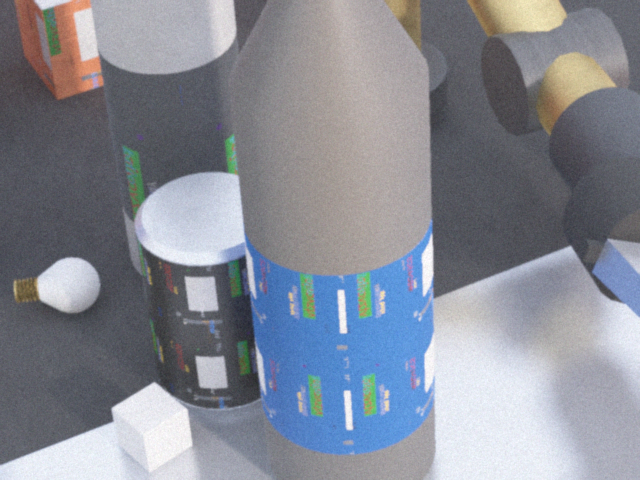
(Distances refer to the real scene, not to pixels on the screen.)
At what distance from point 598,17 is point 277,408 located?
0.31 m

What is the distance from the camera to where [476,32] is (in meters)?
1.22

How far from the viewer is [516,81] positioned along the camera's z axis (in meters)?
0.99

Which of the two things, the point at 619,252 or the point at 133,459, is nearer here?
the point at 619,252

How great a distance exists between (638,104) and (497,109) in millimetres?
116

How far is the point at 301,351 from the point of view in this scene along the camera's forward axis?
0.83 meters

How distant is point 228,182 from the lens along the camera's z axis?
924mm

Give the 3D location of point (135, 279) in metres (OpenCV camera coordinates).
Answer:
(-0.108, 0.023, 1.040)

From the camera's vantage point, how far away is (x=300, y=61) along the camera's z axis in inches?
29.11

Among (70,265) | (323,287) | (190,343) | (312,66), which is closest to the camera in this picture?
(312,66)

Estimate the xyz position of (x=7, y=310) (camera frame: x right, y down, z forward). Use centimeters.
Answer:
(-18.1, 4.1, 102.5)

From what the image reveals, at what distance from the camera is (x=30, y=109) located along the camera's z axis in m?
1.18

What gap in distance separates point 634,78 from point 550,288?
22.1 centimetres

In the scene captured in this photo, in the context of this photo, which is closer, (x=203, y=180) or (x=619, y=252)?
(x=619, y=252)

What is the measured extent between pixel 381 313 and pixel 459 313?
0.20m

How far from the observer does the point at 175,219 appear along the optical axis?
90.3 cm

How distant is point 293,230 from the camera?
781 mm
